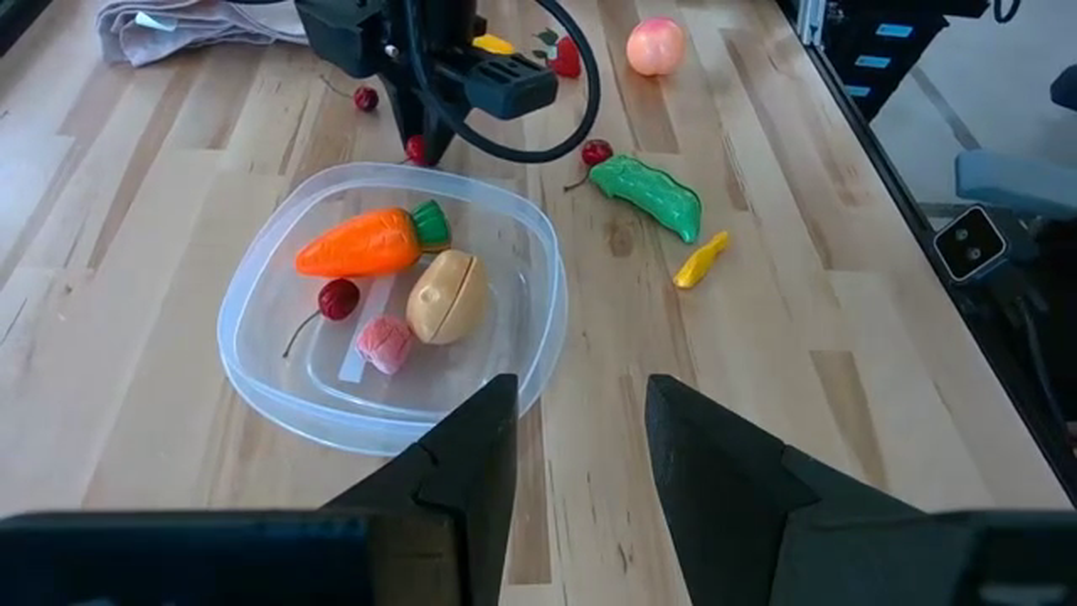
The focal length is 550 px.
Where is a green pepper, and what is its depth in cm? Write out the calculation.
Pixel: (626, 179)
Opposite edges: (601, 163), (698, 221)
Apparent size = sqrt((698 - 601)^2 + (221 - 163)^2) = 113 px
True size: about 8.1 cm
Distance from the camera = focal length * true size / apparent size = 550 * 8.1 / 113 = 39.4 cm
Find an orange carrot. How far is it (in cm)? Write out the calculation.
Pixel: (382, 238)
Opposite edges: (297, 256), (448, 230)
Apparent size = sqrt((448 - 297)^2 + (256 - 230)^2) = 153 px
True size: about 8.5 cm
Distance from the camera = focal length * true size / apparent size = 550 * 8.5 / 153 = 30.6 cm
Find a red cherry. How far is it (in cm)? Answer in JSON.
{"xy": [364, 98], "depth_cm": 41.8}
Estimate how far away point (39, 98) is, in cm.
38.3
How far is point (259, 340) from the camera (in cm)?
29.9
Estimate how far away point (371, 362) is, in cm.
29.4
